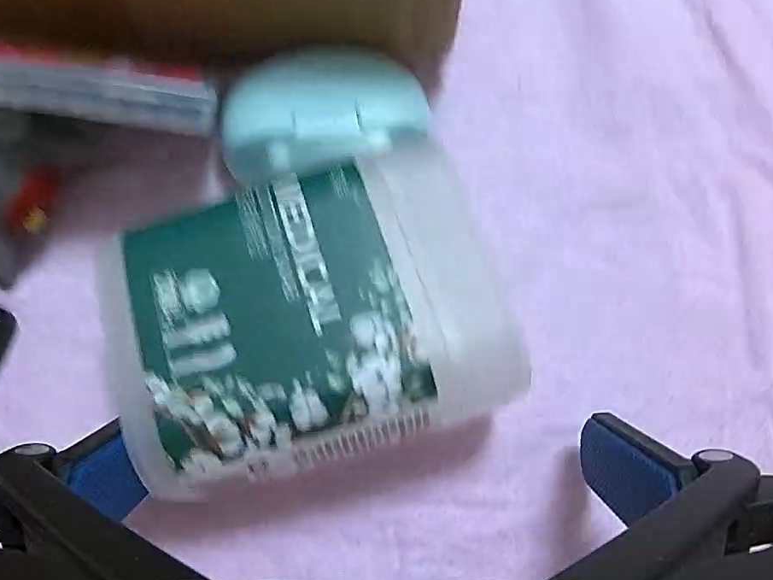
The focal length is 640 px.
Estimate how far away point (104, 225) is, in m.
0.17
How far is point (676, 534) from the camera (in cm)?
6.7
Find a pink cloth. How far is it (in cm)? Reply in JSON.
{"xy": [699, 108], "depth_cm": 19.8}
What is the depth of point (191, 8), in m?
0.17
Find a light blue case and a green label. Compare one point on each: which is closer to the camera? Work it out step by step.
Light blue case: at (324, 117), depth ≈ 16.4 cm
Green label: at (307, 331), depth ≈ 12.1 cm
Depths: 12.1 < 16.4
Closer to the camera: green label
